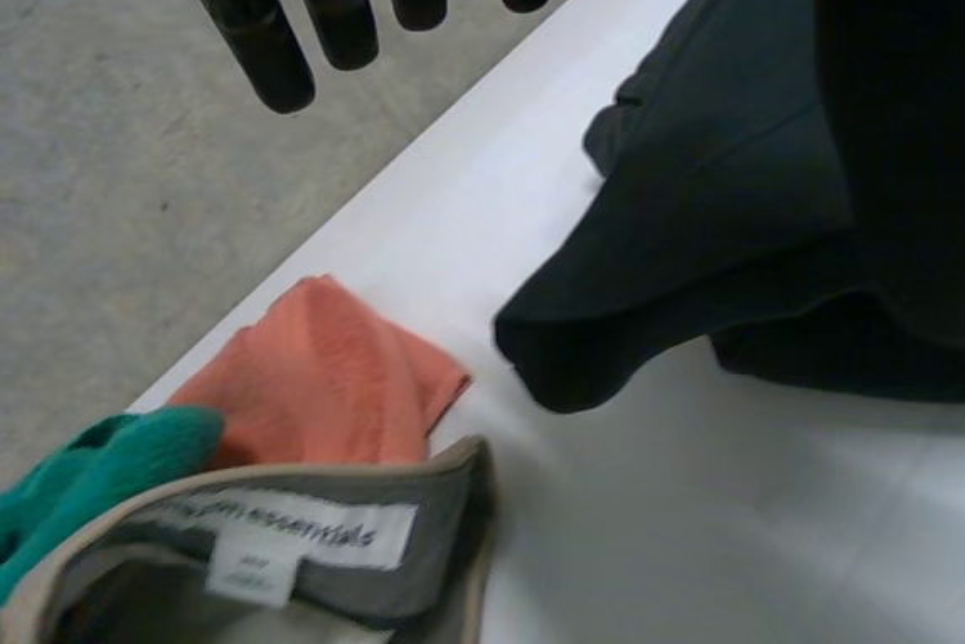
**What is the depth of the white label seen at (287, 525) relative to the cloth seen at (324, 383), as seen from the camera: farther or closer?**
Closer

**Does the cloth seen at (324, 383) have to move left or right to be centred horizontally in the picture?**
Right

